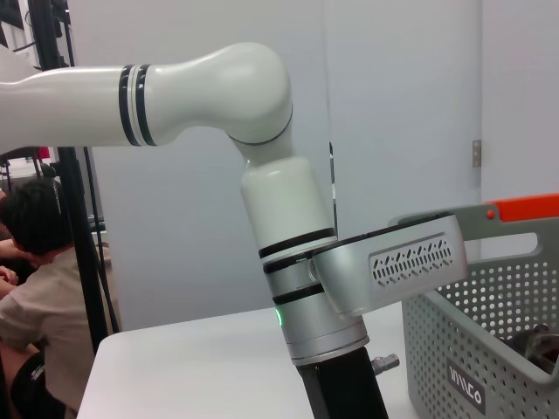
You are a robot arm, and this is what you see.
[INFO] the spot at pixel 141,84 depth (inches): 14.6
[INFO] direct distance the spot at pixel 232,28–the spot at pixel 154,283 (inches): 17.3
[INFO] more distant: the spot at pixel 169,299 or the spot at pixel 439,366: spot at pixel 169,299
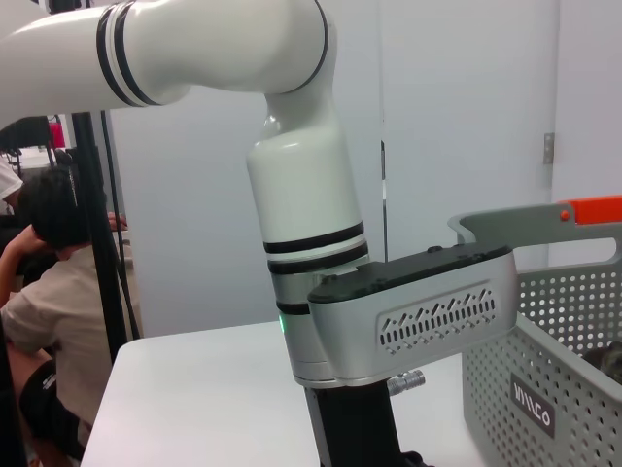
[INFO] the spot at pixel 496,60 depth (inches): 32.7
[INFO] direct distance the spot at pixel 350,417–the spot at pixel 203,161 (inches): 22.9
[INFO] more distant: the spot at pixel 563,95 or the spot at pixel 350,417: spot at pixel 563,95
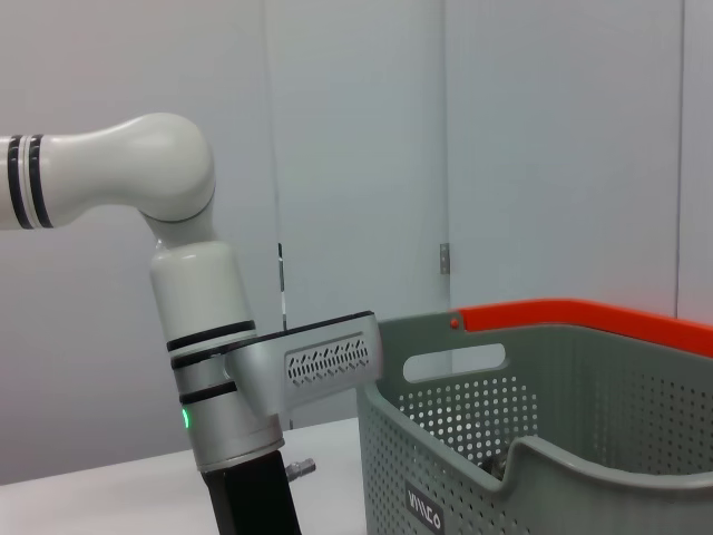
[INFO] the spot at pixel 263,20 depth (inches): 34.4
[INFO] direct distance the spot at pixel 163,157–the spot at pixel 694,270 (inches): 17.3
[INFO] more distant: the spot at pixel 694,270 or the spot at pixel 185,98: spot at pixel 185,98
